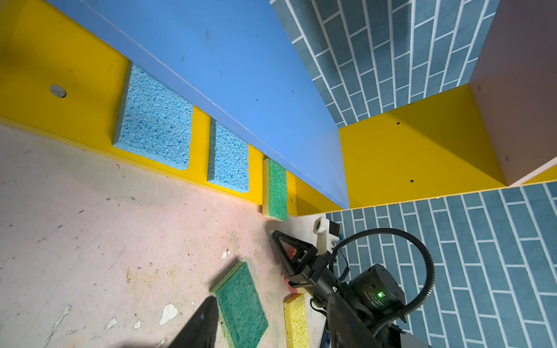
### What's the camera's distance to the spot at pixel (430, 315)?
59.9 centimeters

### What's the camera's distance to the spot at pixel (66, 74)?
17.3 centimeters

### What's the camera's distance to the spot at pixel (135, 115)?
20.3 centimeters

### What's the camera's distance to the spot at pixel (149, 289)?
21.0 centimeters

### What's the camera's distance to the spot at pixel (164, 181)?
24.4 centimeters

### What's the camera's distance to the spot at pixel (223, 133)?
30.8 centimeters

